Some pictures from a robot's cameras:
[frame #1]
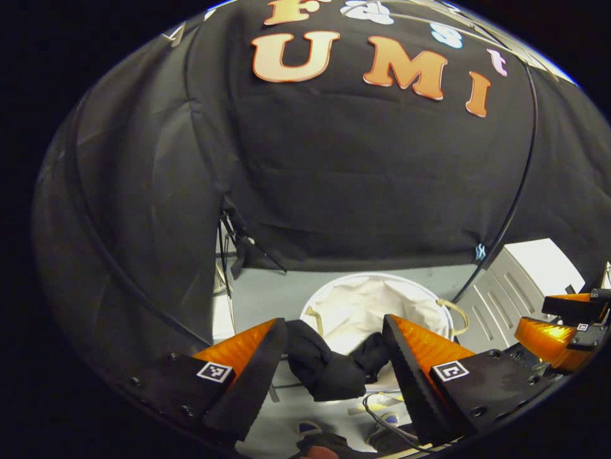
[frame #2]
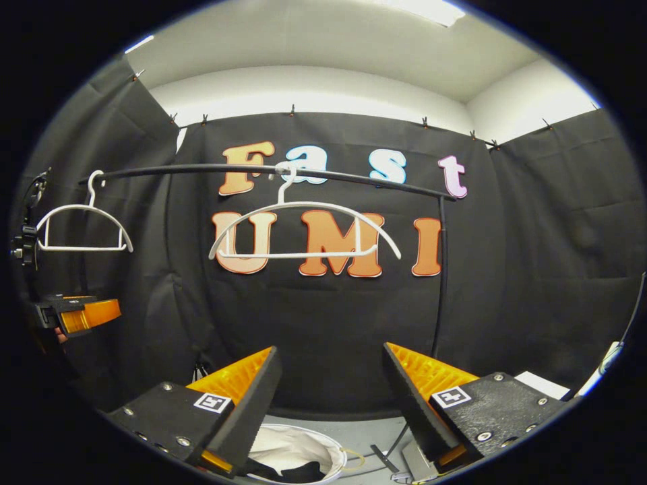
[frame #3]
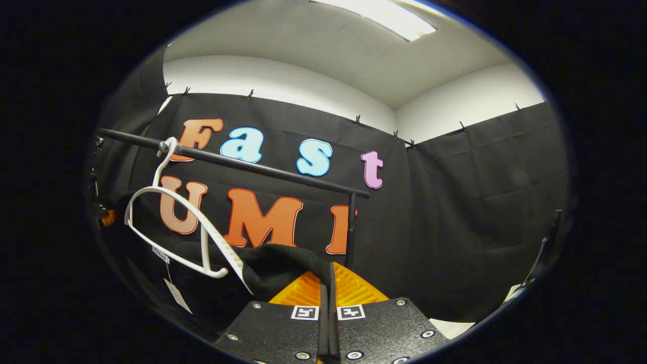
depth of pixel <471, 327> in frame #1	57 cm
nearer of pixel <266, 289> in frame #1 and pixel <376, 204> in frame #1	pixel <376, 204> in frame #1
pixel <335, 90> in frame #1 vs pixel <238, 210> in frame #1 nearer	pixel <335, 90> in frame #1
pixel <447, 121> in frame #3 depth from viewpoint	138 cm
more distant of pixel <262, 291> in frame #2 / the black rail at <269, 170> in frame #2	pixel <262, 291> in frame #2
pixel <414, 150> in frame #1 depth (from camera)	68 cm
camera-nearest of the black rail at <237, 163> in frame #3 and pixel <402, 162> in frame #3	the black rail at <237, 163> in frame #3
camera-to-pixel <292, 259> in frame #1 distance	116 cm
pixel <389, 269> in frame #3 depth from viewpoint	91 cm
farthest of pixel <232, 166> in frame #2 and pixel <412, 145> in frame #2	pixel <412, 145> in frame #2
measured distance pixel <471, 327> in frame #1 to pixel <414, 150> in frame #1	92 cm
